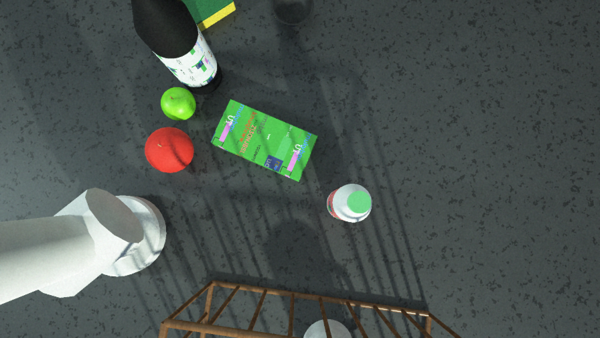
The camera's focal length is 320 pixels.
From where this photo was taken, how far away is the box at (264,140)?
Looks like 56.8cm.
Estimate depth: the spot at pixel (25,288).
Roughly 31.7cm from the viewpoint.
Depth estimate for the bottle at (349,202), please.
About 42.0cm.
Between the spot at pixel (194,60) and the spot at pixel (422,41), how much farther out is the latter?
Depth difference is 13.7cm.
